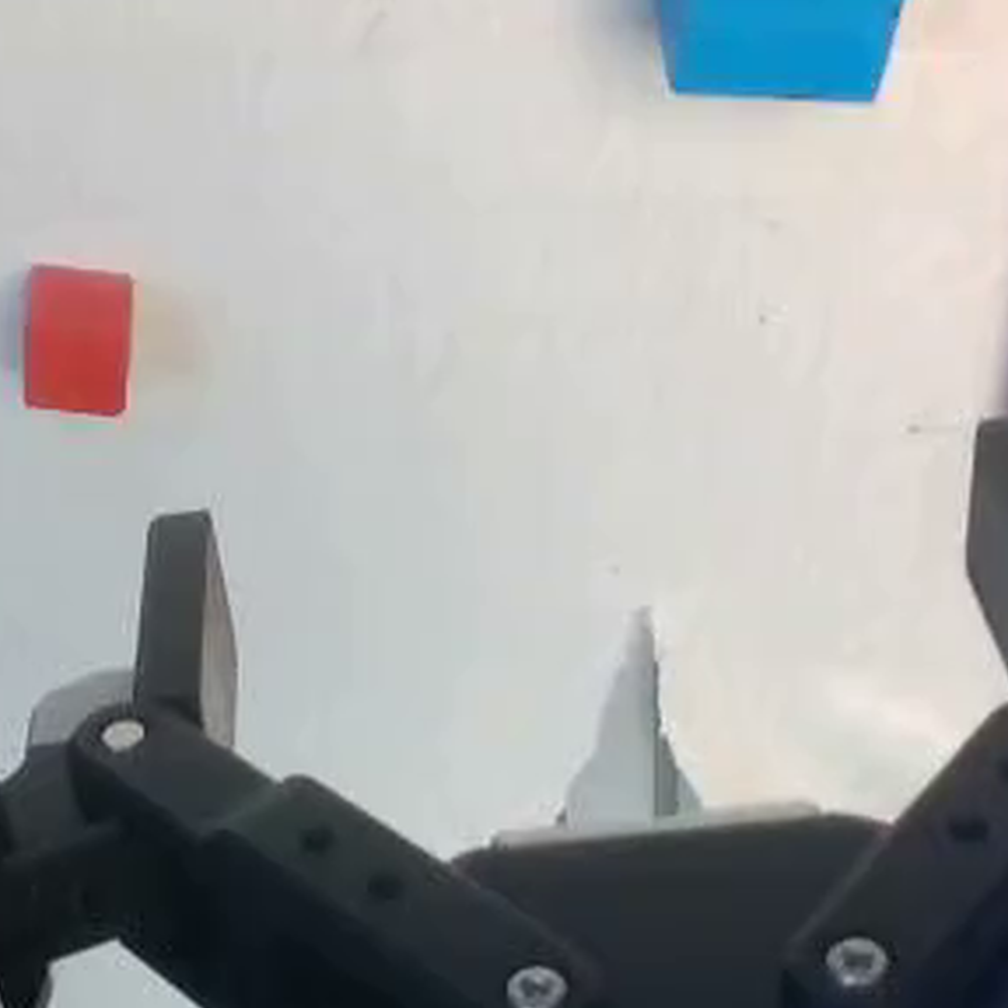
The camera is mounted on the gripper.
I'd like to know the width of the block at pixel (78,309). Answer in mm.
Approx. 29 mm
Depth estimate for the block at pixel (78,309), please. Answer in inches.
Approx. 23.4 in
